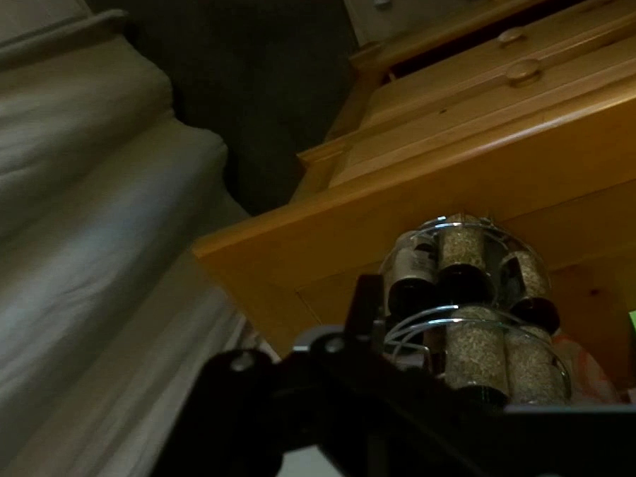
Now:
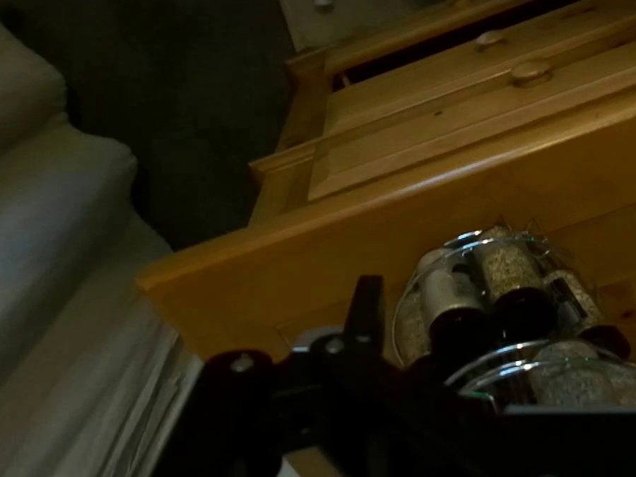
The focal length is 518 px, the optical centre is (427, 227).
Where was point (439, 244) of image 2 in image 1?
[414, 226]
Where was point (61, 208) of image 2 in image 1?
[167, 189]
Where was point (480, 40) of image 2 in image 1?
[501, 38]
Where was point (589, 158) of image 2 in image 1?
[538, 156]
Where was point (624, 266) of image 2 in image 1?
[584, 249]
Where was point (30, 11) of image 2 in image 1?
[143, 25]
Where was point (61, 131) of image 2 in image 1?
[168, 125]
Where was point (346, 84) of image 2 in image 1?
[392, 79]
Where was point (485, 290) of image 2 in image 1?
[438, 265]
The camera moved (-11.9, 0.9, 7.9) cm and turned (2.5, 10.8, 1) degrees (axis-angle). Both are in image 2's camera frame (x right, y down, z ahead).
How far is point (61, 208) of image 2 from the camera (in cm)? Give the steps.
Match in image 1: (167, 189)
Lens distortion: small
With the camera's turn undone = (167, 189) rotated by (-2.5, -10.8, -1) degrees = (30, 214)
Parallax in x = 30 - 61 = -31 px
Pixels from centre = 30 - 427 = -397 px
Depth = (focal length * move right - pixels from centre * move ahead) / parallax = (518 * (-11.9) - (-397) * 7.9) / (-31) = (-6164.2 - (-3136.3)) / (-31) = -3027.9 / (-31) = 97.7 cm
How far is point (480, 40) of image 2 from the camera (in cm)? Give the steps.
Match in image 1: (501, 38)
Lens distortion: small
With the camera's turn undone = (501, 38) rotated by (-2.5, -10.8, -1) degrees = (399, 64)
Parallax in x = 399 - 480 = -81 px
Pixels from centre = 399 - 427 = -28 px
Depth = (focal length * move right - pixels from centre * move ahead) / parallax = (518 * (-11.9) - (-28) * 7.9) / (-81) = (-6164.2 - (-221.2)) / (-81) = -5943 / (-81) = 73.4 cm
